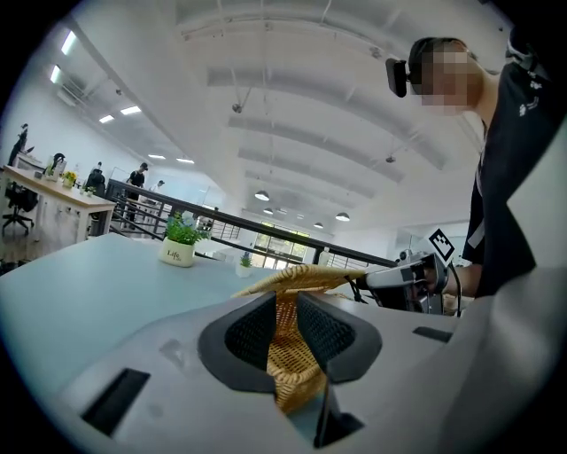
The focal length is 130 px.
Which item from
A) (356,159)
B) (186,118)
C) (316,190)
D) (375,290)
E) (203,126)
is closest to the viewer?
(375,290)

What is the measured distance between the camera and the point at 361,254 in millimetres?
1139

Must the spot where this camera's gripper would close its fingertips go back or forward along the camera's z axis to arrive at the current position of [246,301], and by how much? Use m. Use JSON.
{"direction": "back", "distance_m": 0.023}

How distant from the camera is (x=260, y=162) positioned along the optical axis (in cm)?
467.2

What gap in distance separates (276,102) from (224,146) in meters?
2.185

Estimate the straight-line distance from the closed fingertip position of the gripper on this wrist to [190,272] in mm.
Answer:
414

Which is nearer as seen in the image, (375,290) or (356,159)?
(375,290)

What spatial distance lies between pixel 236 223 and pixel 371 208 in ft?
19.304

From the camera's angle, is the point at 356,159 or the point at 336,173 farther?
the point at 336,173

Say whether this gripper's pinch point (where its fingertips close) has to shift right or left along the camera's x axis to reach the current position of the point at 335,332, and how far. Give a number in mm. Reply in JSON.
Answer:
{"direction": "right", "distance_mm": 21}

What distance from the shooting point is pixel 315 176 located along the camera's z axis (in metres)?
4.649

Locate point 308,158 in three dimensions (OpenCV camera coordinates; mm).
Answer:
(723, -2161, 3952)

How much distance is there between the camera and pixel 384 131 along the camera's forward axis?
2177mm

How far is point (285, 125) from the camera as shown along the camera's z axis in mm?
2977

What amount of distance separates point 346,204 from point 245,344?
20.910 feet

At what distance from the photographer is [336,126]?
2.594m

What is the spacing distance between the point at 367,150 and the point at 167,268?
13.677 feet

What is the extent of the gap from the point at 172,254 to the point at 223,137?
14.189 ft

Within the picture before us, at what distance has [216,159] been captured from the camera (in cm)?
355.7

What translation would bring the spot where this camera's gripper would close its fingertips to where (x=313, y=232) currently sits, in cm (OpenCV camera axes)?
(159.6, 31.6, 767.3)

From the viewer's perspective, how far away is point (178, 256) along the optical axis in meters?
0.364

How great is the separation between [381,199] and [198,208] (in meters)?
5.870

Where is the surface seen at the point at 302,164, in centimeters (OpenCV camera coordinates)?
(56.3, -209.8, 428.4)

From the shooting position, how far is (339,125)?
8.310ft

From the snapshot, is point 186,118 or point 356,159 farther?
point 356,159

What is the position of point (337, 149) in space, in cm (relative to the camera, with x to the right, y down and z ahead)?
(140.2, -211.5, 325.9)

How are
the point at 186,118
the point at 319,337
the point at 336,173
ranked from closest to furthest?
1. the point at 319,337
2. the point at 186,118
3. the point at 336,173
